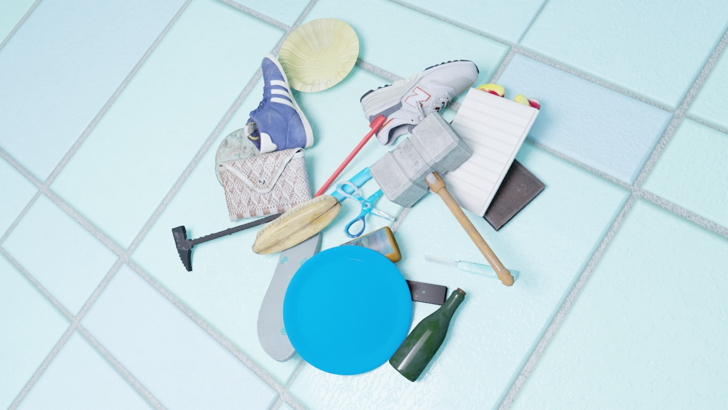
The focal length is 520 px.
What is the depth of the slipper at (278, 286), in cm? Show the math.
Opposite edges: (315, 235), (285, 361)
Physical span across the line of sight ≈ 24.5 cm
Apparent span = √((315 − 285)² + (361 − 235)²) = 130 px
Depth = focal length × physical span / apparent span = 520 × 24.5 / 130 = 98.0 cm
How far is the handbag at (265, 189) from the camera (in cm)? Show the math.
Opposite edges: (224, 191), (307, 175)
Physical span across the line of sight ≈ 17.0 cm
Apparent span = √((307 − 224)² + (191 − 175)²) = 85 px
Depth = focal length × physical span / apparent span = 520 × 17.0 / 85 = 104.0 cm
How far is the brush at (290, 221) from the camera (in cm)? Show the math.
Opposite edges: (252, 250), (338, 201)
Physical span across the line of sight ≈ 18.8 cm
Apparent span = √((338 − 252)² + (250 − 201)²) = 99 px
Depth = focal length × physical span / apparent span = 520 × 18.8 / 99 = 98.7 cm
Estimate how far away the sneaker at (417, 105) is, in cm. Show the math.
Opposite edges: (369, 120), (474, 62)
Physical span across the line of sight ≈ 23.3 cm
Apparent span = √((474 − 369)² + (120 − 62)²) = 120 px
Depth = focal length × physical span / apparent span = 520 × 23.3 / 120 = 101.0 cm
